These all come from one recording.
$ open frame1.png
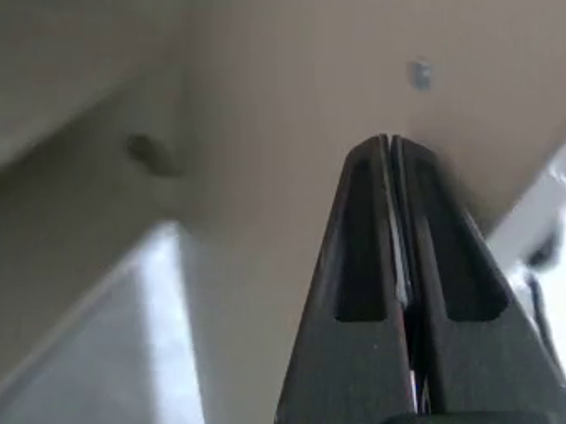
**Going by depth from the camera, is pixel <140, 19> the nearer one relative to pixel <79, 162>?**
yes

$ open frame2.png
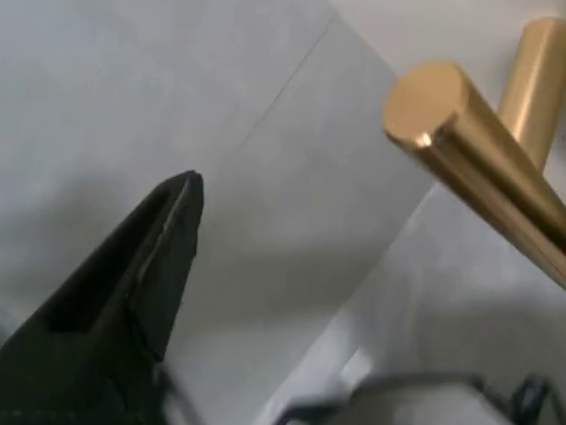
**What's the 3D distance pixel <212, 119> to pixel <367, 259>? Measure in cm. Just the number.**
42.3

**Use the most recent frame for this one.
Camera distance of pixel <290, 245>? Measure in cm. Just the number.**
80.1

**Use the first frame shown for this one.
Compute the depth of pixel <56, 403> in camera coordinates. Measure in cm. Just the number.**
66.7

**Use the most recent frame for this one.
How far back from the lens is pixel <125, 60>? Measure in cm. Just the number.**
52.1

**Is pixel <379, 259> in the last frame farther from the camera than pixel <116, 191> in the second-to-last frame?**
yes

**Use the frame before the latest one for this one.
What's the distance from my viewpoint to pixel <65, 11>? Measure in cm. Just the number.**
47.9

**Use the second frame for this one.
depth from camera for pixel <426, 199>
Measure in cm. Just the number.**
82.5

